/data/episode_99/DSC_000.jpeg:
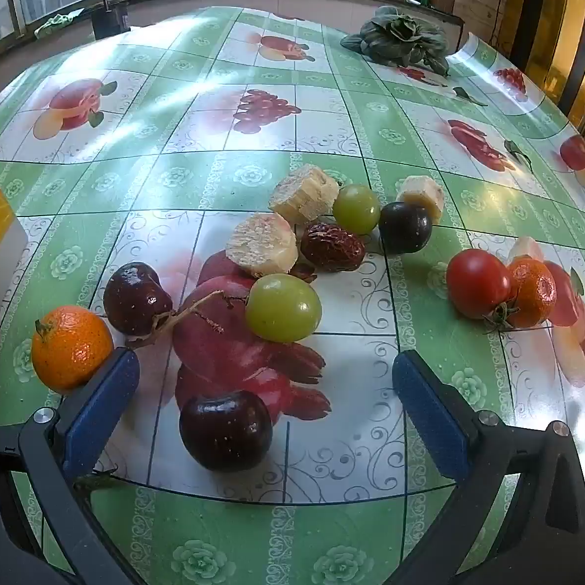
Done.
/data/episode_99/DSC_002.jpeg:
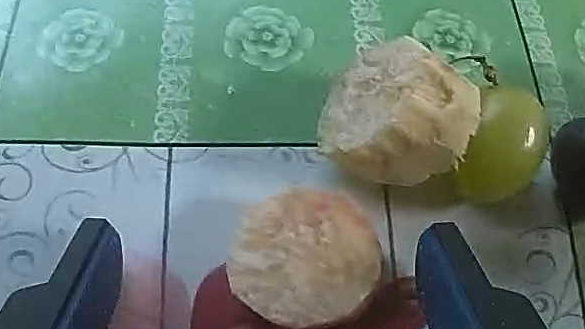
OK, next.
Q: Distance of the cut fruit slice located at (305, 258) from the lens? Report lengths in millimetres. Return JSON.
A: {"answer_mm": 116}
